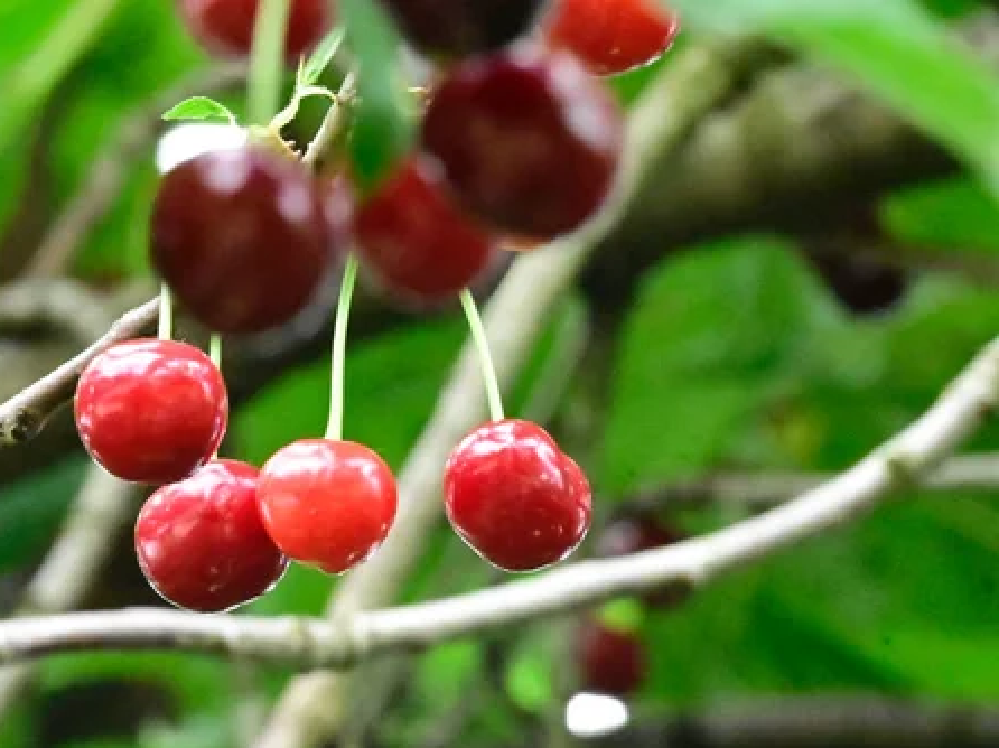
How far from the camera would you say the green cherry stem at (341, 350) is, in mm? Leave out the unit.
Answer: 397
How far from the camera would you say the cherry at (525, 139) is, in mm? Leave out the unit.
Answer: 272
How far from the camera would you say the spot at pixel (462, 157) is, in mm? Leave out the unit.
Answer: 274
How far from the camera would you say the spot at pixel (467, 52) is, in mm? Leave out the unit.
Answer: 270
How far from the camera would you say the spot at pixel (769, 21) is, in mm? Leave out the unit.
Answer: 218
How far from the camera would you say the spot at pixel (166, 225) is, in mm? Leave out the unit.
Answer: 282
